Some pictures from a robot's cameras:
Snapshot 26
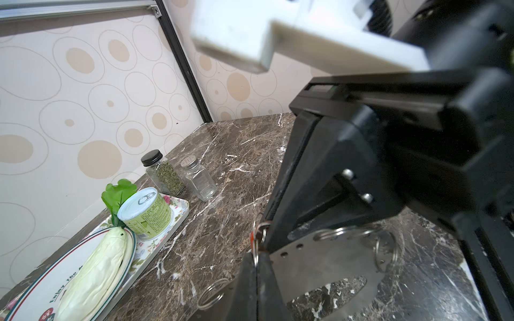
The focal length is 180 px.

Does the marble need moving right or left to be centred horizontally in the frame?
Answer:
Left
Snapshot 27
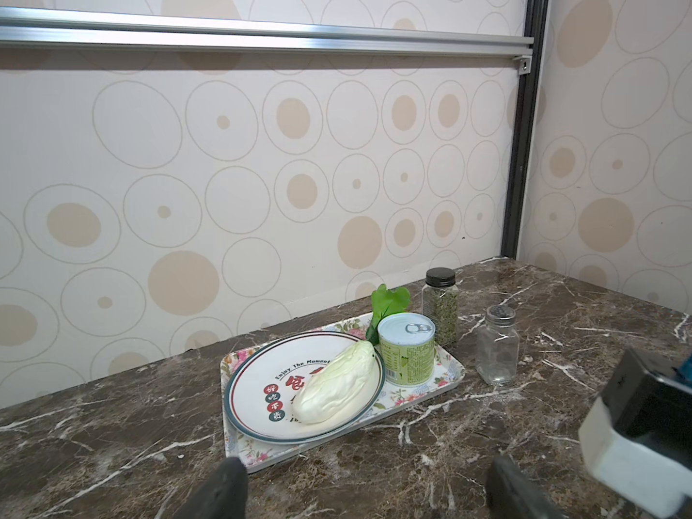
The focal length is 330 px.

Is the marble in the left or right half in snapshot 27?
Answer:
Left
